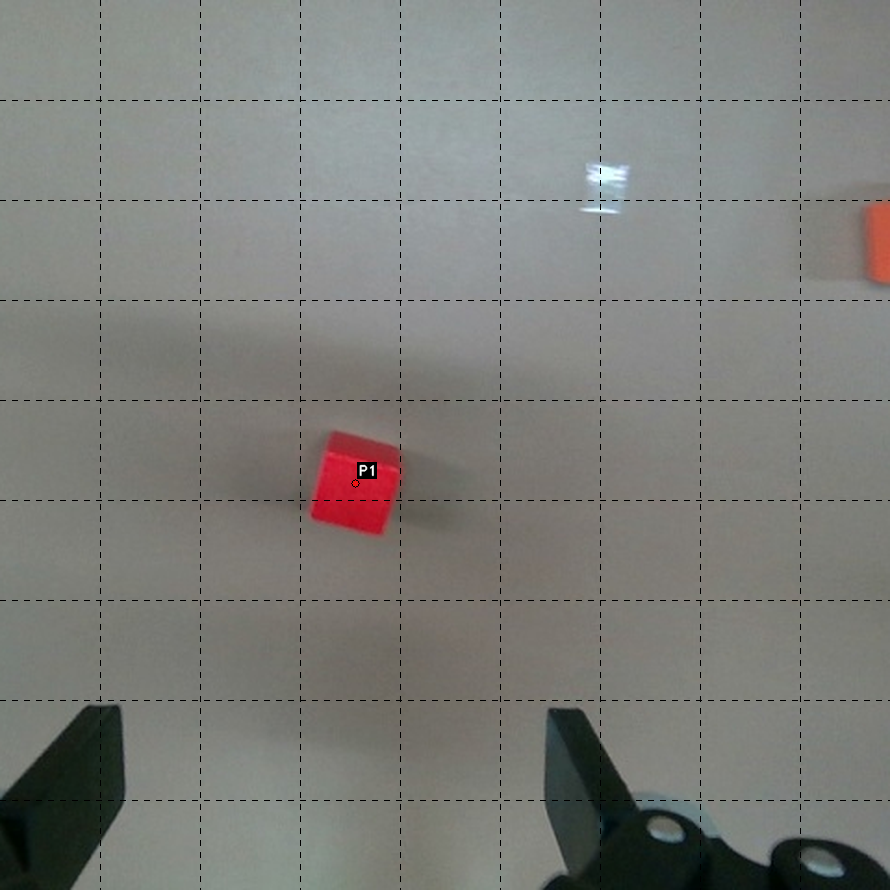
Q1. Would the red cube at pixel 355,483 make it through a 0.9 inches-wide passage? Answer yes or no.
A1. No

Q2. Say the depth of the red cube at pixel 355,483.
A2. About 17.9 inches

